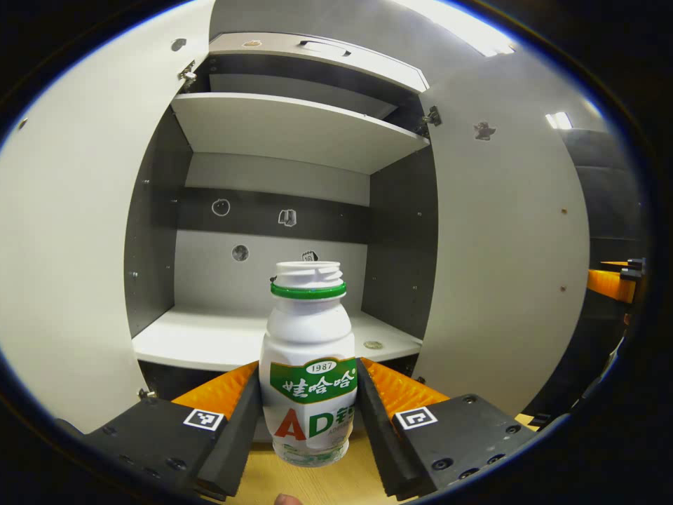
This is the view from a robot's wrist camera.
From the viewpoint, the spot at <348, 228> is farther than the spot at <199, 309> by approximately 153 mm.
Seen from the camera, the white bottle @ <308, 365> lies at a depth of 93 mm.
A straight line from the white bottle @ <308, 365> to the spot at <458, 395> would be 334 mm long.
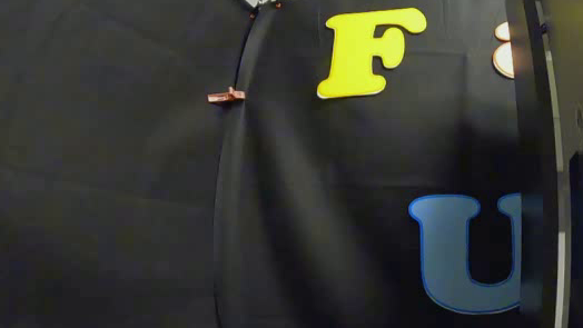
Seen from the camera, the spot at <275, 182> lies at a depth of 828 mm.
A straight line from the spot at <378, 89> to the spot at <203, 262> would be 606 mm long.
